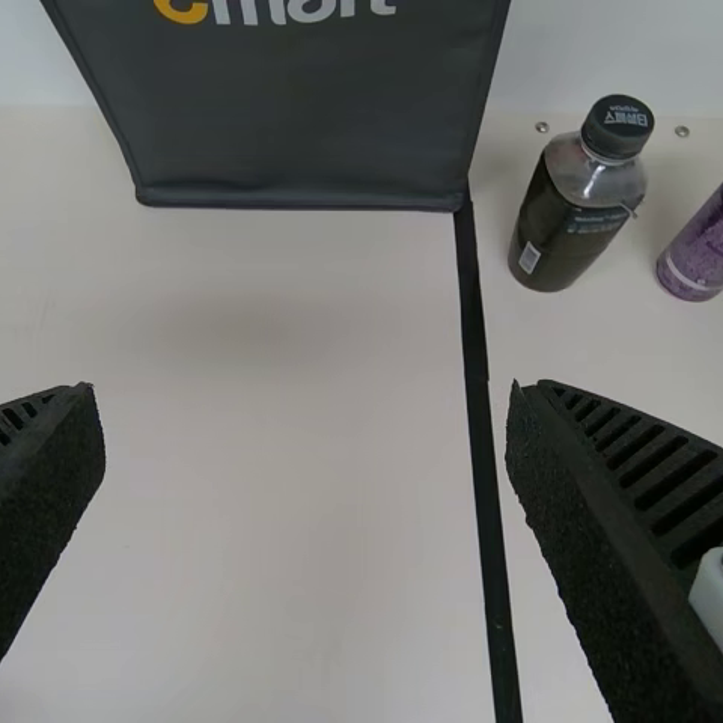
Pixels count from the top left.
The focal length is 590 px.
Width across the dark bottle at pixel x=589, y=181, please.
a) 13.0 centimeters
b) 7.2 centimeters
b
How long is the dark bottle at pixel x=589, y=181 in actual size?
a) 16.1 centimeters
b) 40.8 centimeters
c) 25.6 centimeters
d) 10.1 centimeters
a
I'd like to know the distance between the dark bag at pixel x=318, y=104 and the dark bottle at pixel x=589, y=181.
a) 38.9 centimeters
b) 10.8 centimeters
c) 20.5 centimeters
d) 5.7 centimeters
c
